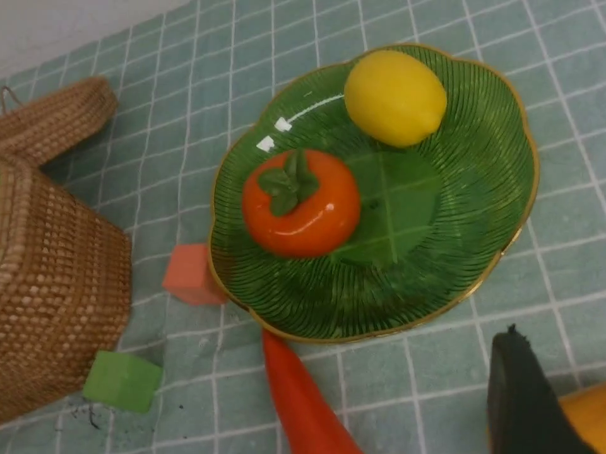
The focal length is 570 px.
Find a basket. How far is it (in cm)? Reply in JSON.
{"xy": [35, 313], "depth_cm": 39.8}
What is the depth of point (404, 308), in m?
0.37
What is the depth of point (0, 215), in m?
0.40
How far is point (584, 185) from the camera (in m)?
0.39
